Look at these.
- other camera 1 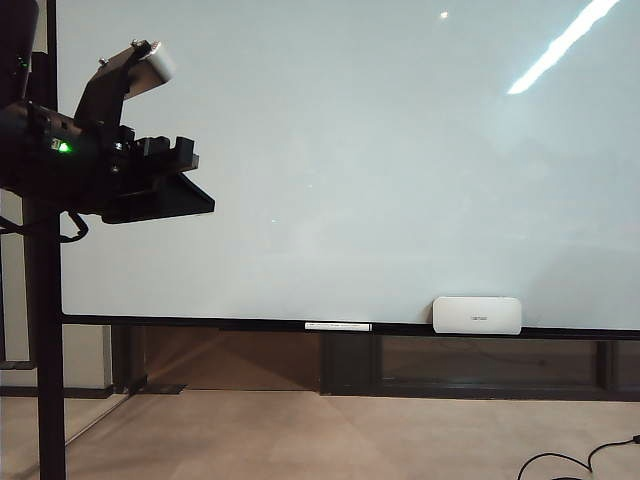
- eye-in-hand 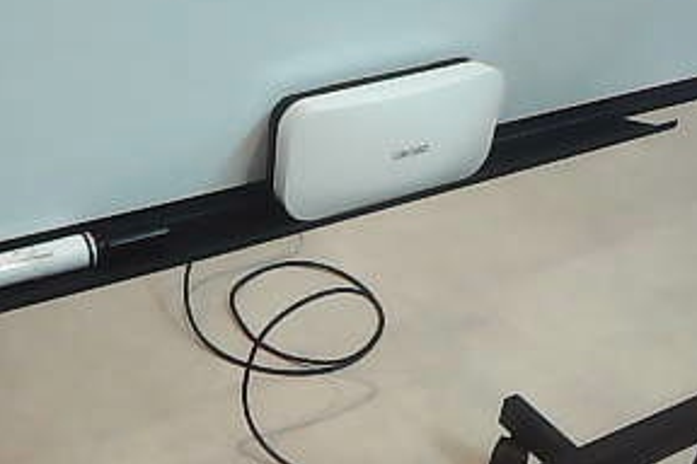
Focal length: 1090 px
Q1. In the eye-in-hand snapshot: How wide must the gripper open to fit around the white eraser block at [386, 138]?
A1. 6.1 centimeters.

